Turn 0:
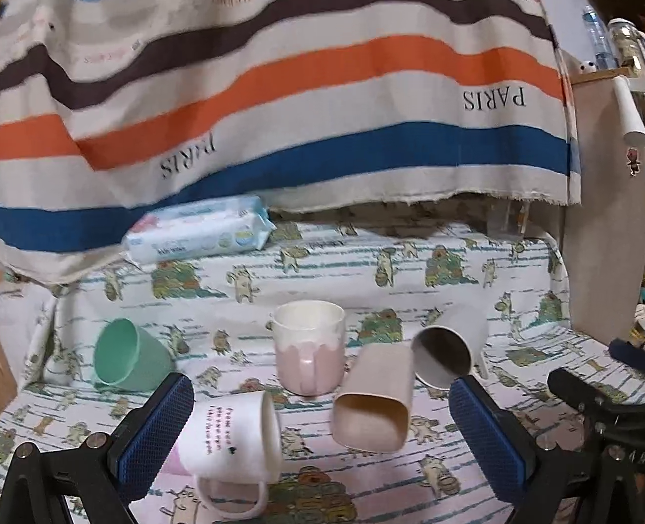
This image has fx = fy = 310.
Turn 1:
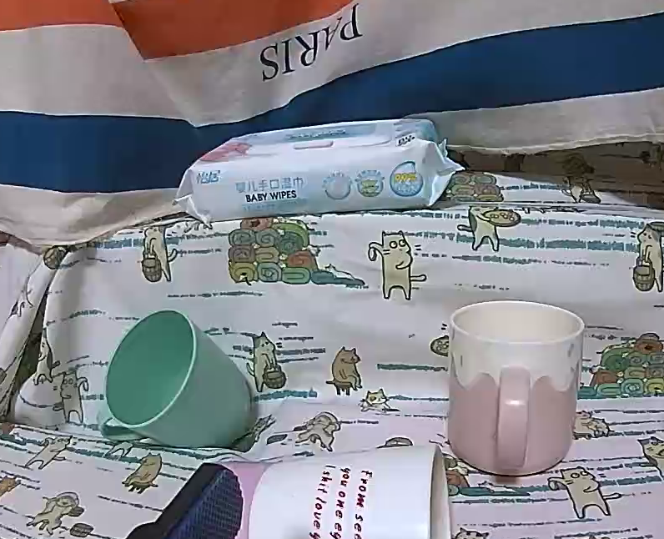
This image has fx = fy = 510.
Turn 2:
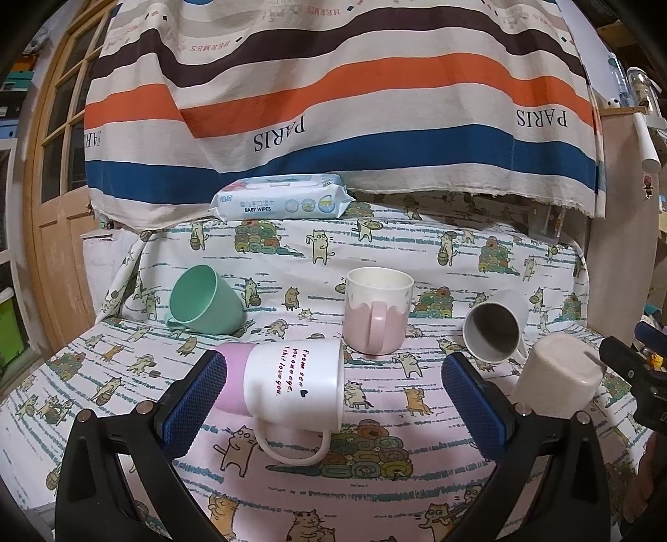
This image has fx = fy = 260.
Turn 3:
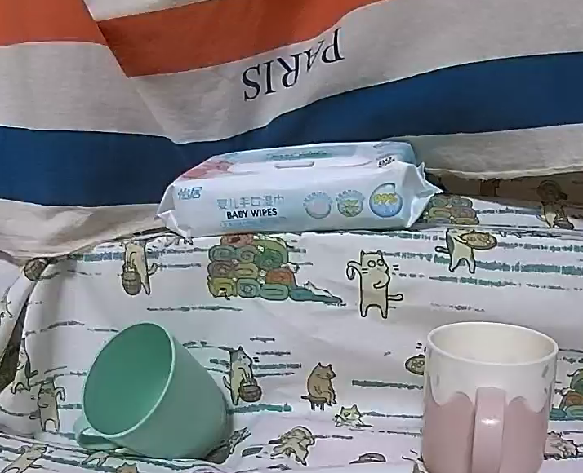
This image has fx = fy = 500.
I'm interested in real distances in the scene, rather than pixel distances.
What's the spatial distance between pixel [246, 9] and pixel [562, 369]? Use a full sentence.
A string stretched from pixel [246, 9] to pixel [562, 369] would measure 419 mm.
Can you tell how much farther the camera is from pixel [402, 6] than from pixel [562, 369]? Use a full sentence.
The range offset of pixel [402, 6] beyond pixel [562, 369] is 56 mm.
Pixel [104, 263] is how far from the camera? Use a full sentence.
From the lens, pixel [104, 263] is about 414 mm away.
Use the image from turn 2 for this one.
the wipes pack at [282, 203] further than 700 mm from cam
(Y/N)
N.
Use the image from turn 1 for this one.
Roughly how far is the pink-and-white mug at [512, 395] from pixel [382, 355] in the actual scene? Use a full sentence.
Measured point to point, the pink-and-white mug at [512, 395] and pixel [382, 355] are 146 mm apart.
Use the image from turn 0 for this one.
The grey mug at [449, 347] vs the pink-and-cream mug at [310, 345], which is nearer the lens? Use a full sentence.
Out of the grey mug at [449, 347] and the pink-and-cream mug at [310, 345], closest to the camera is the pink-and-cream mug.
